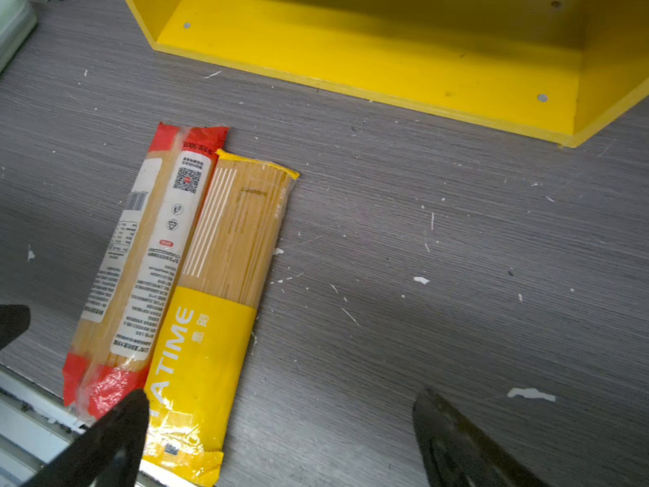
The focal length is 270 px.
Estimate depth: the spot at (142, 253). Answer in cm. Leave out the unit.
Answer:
23.3
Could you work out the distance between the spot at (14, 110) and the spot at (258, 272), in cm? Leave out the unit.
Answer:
42.0
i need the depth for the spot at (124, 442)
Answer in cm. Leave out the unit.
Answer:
6.9
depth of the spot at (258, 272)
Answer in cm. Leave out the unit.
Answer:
24.2
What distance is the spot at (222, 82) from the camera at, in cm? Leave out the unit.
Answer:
33.1
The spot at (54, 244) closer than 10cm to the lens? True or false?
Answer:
False
